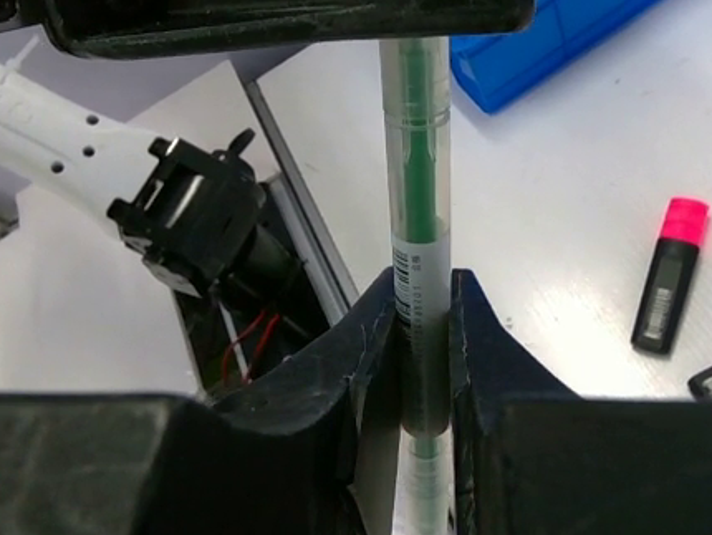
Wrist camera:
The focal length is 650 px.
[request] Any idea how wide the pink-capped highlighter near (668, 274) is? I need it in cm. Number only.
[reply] 3
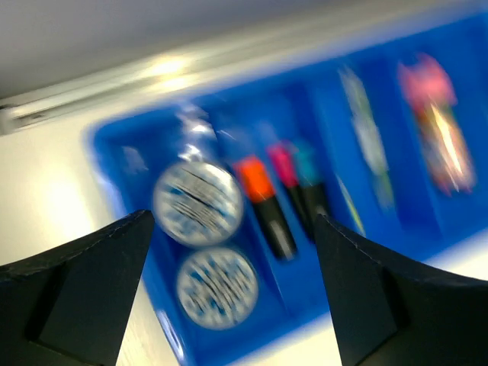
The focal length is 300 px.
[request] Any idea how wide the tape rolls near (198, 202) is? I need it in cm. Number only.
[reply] 6
